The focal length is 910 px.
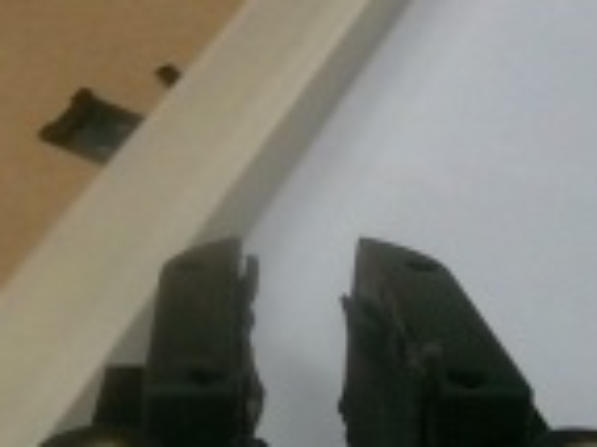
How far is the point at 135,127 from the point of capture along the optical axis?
0.567 ft

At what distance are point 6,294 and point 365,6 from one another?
9.5 cm

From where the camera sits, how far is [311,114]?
186 mm

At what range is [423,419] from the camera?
3.06 inches

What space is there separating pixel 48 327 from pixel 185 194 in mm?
34

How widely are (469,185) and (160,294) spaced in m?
0.106

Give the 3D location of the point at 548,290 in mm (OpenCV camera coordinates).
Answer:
(45, 12, 171)

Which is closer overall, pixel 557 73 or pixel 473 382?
pixel 473 382

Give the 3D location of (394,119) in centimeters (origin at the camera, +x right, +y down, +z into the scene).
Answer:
(2.0, -2.2, 19.8)

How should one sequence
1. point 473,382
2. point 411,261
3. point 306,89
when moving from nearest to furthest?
1. point 473,382
2. point 411,261
3. point 306,89

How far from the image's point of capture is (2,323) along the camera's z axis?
0.464 feet

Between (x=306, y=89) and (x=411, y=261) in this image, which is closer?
(x=411, y=261)

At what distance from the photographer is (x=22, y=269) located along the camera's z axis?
14.9 cm

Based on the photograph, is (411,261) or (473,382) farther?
(411,261)

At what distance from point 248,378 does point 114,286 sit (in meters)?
0.069

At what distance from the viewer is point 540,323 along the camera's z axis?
0.543 ft

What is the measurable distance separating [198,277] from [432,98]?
0.116 metres

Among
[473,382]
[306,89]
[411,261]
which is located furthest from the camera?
[306,89]

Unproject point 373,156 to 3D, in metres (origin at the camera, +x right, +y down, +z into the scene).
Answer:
(0.015, -0.014, 0.191)

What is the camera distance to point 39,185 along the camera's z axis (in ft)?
0.537

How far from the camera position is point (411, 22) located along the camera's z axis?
21.9 centimetres

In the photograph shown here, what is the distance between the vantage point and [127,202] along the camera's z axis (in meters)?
0.158
